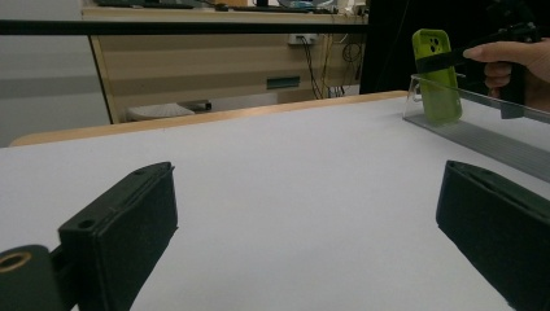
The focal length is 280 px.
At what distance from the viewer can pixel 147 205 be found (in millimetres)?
74

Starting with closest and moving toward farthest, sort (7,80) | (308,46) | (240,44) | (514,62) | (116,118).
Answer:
(514,62), (7,80), (116,118), (240,44), (308,46)

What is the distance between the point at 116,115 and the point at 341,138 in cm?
125.5

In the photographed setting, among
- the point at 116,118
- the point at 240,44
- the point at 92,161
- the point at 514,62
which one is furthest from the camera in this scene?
the point at 240,44

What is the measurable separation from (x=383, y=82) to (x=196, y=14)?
958 mm

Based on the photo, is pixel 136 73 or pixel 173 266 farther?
pixel 136 73

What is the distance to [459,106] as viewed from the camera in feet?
1.269

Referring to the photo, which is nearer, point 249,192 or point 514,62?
point 249,192

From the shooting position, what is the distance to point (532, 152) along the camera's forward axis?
0.325 m

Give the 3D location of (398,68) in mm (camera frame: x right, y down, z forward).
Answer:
(587, -417, 1333)

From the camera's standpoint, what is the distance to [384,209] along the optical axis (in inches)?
10.30

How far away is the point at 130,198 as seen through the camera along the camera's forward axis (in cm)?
6.9

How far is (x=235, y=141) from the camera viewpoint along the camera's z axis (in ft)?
1.240

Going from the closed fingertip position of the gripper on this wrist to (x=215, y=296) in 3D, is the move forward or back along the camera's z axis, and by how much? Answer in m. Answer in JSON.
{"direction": "forward", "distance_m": 0.065}

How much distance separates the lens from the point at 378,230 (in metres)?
0.237

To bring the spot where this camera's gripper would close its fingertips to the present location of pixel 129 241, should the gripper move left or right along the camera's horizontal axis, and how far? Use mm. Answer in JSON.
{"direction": "left", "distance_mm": 44}

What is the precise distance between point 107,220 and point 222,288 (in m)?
0.144

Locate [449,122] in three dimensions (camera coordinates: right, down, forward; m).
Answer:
(0.252, -0.048, 0.405)

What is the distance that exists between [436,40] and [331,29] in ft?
2.857

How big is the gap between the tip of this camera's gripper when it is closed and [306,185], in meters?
0.182

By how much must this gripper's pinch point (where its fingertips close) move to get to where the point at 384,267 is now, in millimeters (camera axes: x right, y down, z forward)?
(69, 74, 89)

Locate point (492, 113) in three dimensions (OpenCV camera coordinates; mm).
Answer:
(275, -54, 354)

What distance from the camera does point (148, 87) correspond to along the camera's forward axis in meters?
1.335

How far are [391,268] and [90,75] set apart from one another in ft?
4.546

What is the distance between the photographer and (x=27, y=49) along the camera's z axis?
1.063 m

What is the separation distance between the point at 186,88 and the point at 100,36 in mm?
408

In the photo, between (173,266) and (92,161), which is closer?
(173,266)
